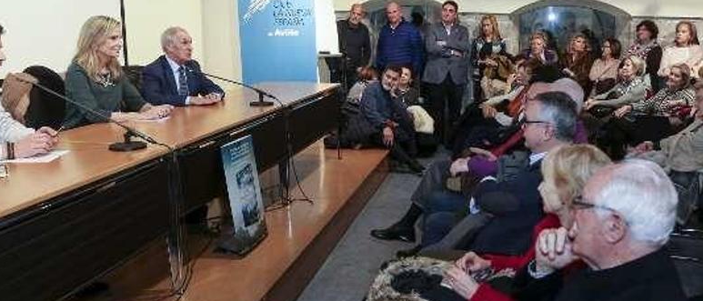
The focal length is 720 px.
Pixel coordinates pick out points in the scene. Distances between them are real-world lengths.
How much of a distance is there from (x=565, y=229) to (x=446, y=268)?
403 millimetres

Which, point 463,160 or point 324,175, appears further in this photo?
point 324,175

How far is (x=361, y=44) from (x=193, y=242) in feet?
13.9

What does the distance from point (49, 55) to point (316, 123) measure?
5.61ft

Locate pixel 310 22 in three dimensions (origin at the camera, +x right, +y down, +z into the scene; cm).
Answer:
(-35, -114, 646)

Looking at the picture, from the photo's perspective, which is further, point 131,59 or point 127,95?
point 131,59

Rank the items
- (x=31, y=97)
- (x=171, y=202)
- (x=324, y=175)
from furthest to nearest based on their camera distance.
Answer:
(x=324, y=175) > (x=31, y=97) > (x=171, y=202)

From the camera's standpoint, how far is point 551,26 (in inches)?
312

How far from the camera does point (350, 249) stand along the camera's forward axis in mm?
3965

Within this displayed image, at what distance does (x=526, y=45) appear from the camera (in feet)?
25.8

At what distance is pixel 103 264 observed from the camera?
8.18 feet

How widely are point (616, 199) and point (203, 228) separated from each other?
115 inches

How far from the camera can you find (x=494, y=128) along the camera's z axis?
15.8ft

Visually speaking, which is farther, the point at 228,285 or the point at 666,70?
the point at 666,70

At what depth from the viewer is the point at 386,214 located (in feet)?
15.2

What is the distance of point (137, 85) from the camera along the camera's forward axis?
15.5 ft

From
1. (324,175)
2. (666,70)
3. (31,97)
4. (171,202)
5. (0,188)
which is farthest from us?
(666,70)

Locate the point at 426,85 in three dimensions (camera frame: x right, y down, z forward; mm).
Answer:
(735, -632, 6993)

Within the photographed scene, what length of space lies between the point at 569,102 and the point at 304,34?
13.7ft

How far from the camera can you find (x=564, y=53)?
23.8ft

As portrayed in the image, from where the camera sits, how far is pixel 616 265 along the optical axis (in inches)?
53.1

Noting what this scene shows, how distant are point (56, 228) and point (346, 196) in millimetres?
2366

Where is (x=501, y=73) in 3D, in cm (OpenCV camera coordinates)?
(144, -74, 680)
